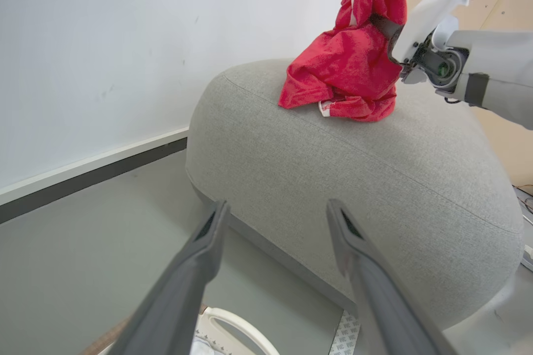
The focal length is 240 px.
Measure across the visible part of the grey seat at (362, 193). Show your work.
Real size ~ 53.1 cm
Endpoints: (186, 161), (521, 222)
Apparent size = sqrt((521 - 186)**2 + (222 - 161)**2) = 341 px
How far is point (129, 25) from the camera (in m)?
0.438
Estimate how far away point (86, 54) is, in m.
0.406
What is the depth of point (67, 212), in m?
0.477
